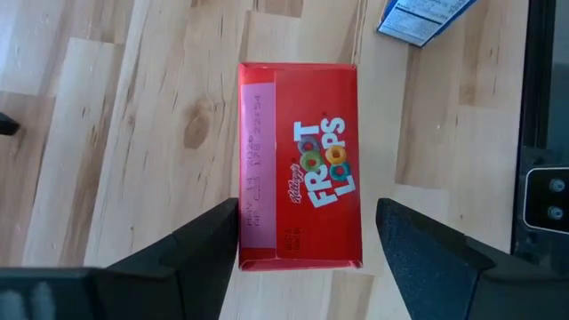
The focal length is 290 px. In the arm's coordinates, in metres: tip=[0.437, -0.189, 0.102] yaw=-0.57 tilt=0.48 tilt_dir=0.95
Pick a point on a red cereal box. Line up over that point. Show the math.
Red cereal box: pixel (298, 164)
Where the gripper would land: (313, 212)
Error right in the image ≈ -0.007 m
Error up in the image ≈ 0.016 m
Image right, in the arm's axes = (cos(yaw), sin(yaw)) = (cos(-0.57), sin(-0.57)) = (0.842, -0.540)
Image up, in the arm's axes = (-sin(yaw), cos(yaw)) = (0.540, 0.842)
Move = error right × image right + error up × image up = -0.007 × (0.842, -0.540) + 0.016 × (0.540, 0.842) = (0.003, 0.017) m
Goal = tip + move = (0.437, -0.189) + (0.003, 0.017) = (0.440, -0.172) m
Distance to move = √(0.003² + 0.017²) = 0.017 m
Lined up before the move (within 0.02 m)? 0.017 < 0.02, so yes
